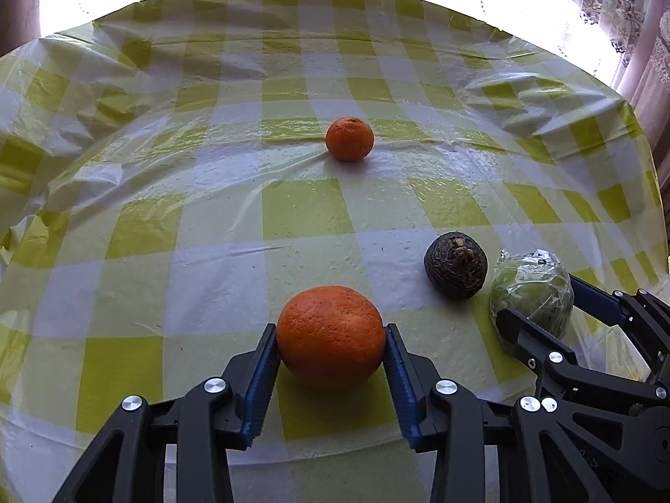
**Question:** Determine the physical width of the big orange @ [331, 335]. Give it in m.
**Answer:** Approximately 0.040 meters.

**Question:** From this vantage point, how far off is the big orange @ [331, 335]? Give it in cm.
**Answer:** The camera is 9.7 centimeters from the big orange @ [331, 335].

